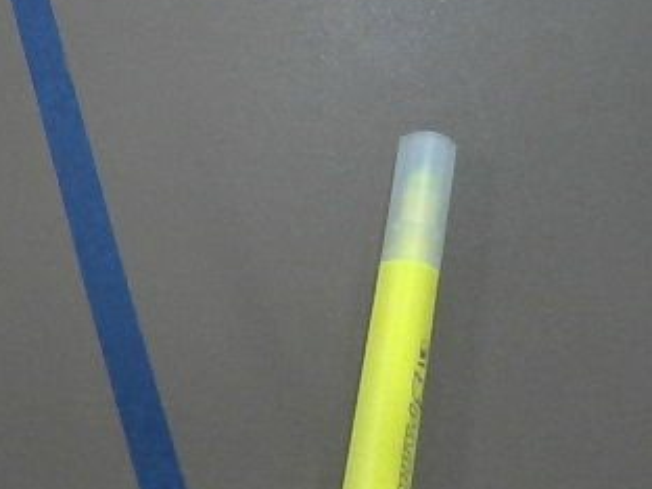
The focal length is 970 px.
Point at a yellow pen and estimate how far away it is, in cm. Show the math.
Location: (387, 414)
Opposite edges: (364, 365), (426, 374)
Size in pixels = √((426 - 364)² + (374 - 365)²) = 63 px
Actual size ≈ 1.5 cm
Depth = focal length · actual size / size in pixels = 970 · 1.5 / 63 = 23.1 cm
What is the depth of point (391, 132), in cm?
26.8
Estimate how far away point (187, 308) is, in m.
0.24
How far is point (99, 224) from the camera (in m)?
0.25
